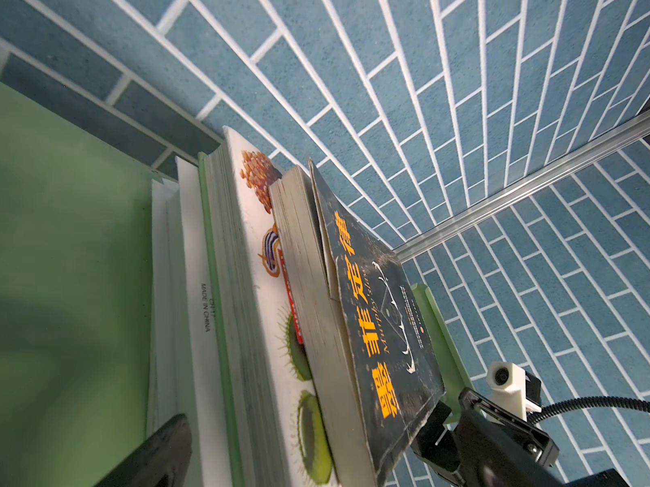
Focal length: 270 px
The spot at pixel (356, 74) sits 12.2 inches from the camera.
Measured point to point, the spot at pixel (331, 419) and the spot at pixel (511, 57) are 17.2 inches apart.
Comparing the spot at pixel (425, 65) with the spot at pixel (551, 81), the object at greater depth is the spot at pixel (551, 81).
